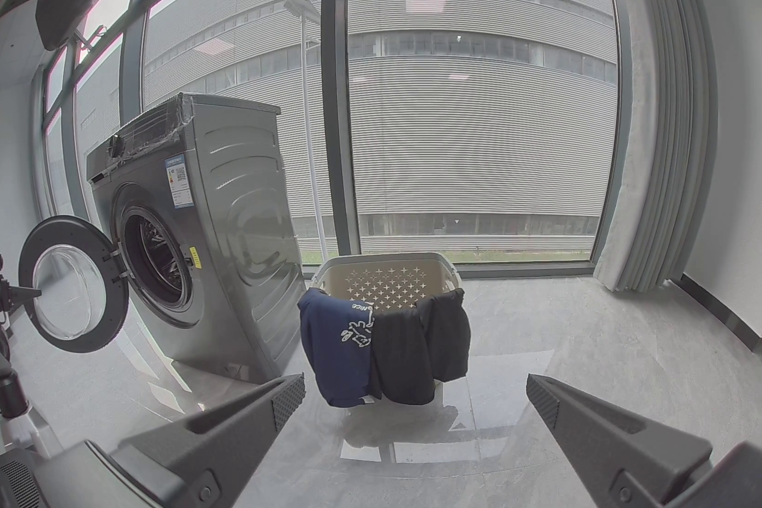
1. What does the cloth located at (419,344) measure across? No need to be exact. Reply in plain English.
Around 24 cm across.
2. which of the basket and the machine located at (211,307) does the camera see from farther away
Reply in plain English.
The basket is the farther one.
